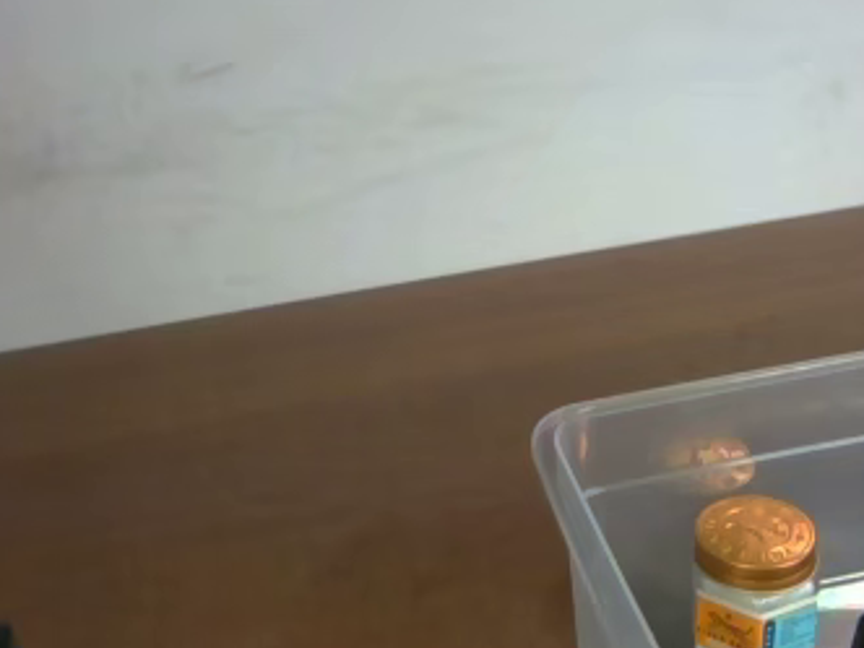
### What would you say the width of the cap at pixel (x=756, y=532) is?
3.7 centimetres or so.

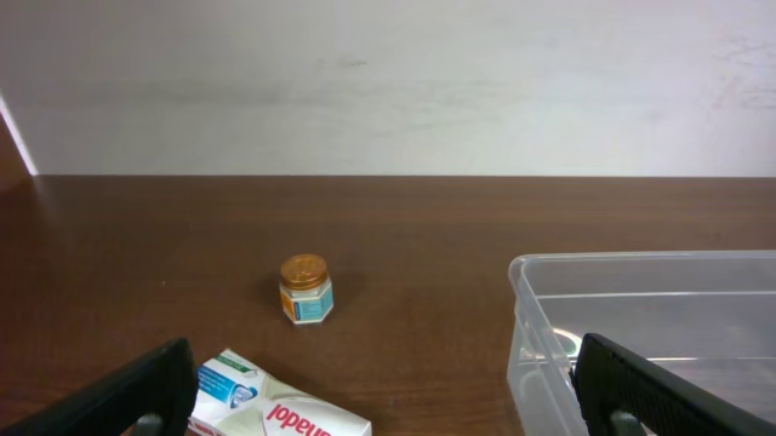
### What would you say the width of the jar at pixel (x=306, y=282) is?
4.2 centimetres or so.

